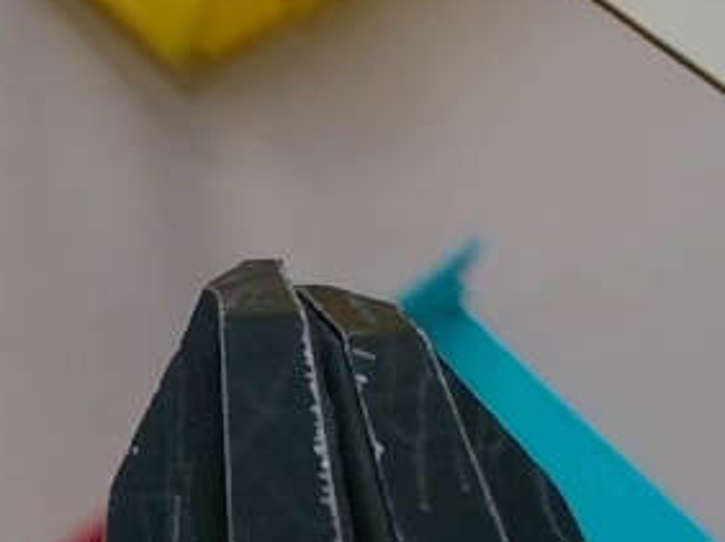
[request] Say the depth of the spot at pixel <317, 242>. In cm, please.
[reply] I'd estimate 27.6 cm.
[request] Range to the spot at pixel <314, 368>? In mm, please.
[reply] The camera is 72 mm from the spot at pixel <314, 368>.
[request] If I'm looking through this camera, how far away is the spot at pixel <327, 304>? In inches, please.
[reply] It's roughly 3.2 in from the lens.
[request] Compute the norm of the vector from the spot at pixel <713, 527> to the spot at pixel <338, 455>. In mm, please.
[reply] That's roughly 201 mm.
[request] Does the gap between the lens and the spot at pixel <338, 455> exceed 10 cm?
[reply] no
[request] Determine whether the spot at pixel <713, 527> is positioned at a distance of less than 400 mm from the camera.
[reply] yes
